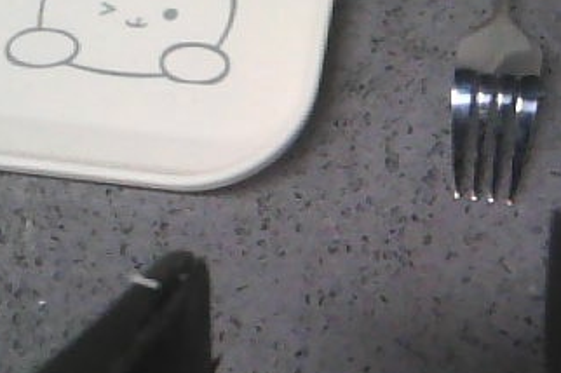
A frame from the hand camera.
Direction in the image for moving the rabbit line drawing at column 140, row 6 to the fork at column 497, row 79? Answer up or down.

down

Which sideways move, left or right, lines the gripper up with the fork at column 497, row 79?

right

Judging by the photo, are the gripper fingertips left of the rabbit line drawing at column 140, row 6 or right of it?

right

